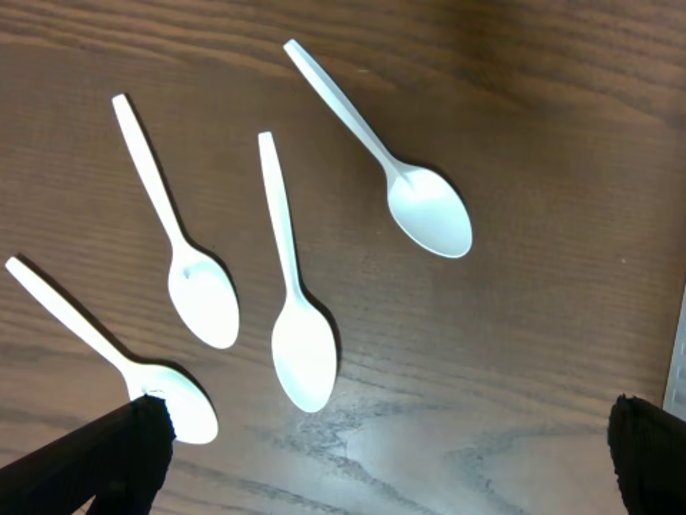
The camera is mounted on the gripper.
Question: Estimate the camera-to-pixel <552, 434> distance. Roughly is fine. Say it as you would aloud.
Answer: twenty-six centimetres

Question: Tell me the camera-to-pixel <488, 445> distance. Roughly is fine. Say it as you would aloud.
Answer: twenty-seven centimetres

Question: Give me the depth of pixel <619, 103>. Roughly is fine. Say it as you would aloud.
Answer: twenty-six centimetres

